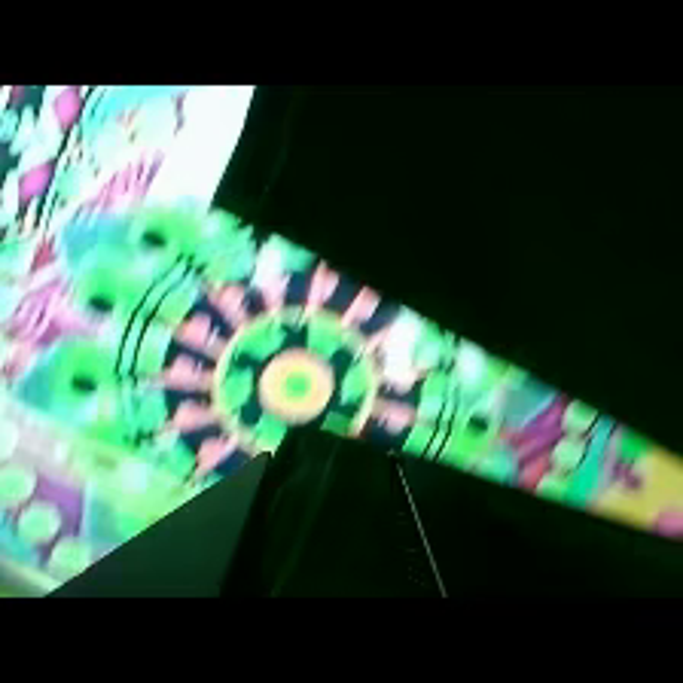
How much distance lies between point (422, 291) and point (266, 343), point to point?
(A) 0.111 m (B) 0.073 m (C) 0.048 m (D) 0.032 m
(B) 0.073 m
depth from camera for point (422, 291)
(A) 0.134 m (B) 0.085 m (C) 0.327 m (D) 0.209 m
(C) 0.327 m
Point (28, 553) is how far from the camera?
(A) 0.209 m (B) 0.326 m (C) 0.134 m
(B) 0.326 m
